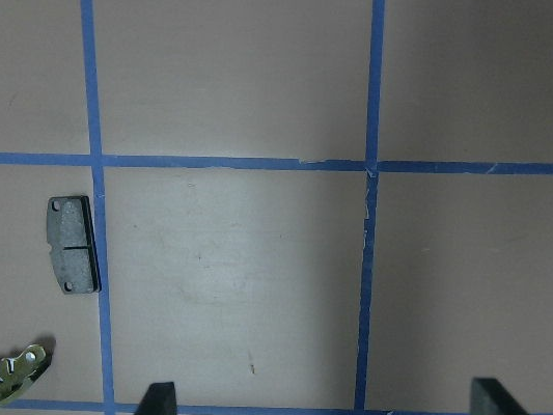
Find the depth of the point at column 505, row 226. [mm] Along the camera's viewing axis, the point at column 505, row 226 is 424 millimetres out.
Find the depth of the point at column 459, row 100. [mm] Along the camera's viewing axis, the point at column 459, row 100 is 407 millimetres out.
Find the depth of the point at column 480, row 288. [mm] Along the camera's viewing axis, the point at column 480, row 288 is 434 millimetres out.
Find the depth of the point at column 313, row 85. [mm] Along the camera's viewing axis, the point at column 313, row 85 is 408 millimetres out.
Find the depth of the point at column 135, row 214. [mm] Along the camera's viewing axis, the point at column 135, row 214 is 433 millimetres out.
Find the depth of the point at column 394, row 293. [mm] Along the camera's viewing axis, the point at column 394, row 293 is 437 millimetres out.
